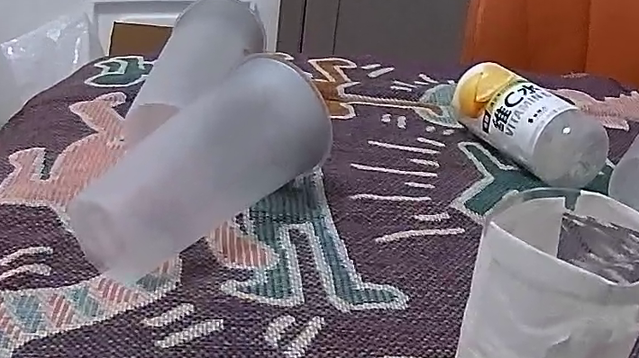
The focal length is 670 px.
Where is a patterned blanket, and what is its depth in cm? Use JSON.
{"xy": [296, 344], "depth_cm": 31.2}
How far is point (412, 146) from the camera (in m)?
0.521
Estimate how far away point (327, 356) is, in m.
0.307
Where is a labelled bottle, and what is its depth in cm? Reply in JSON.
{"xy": [511, 112], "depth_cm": 49.6}
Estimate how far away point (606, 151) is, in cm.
48.5
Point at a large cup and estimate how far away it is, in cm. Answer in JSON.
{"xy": [260, 129], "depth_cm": 36.6}
